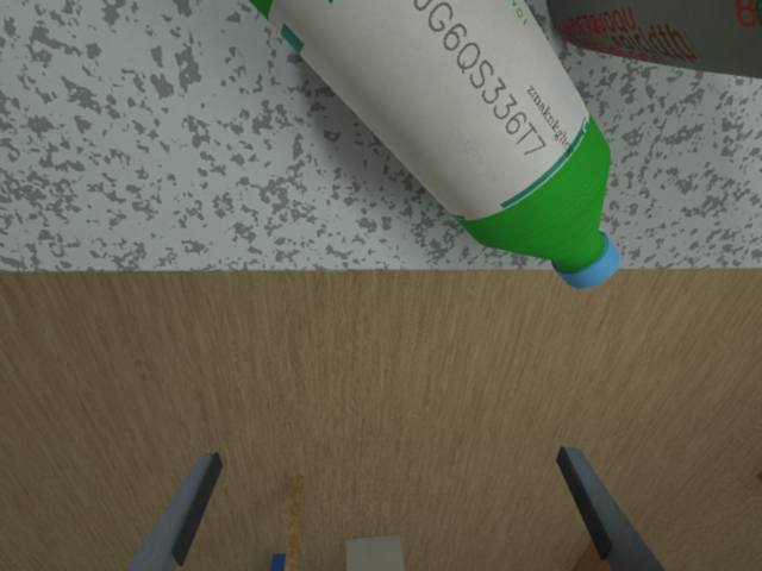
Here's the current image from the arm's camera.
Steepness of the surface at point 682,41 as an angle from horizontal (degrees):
85°
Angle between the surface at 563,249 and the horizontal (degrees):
36°
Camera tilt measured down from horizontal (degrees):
59°
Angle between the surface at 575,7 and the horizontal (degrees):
83°
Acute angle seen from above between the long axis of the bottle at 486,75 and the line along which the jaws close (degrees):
47°
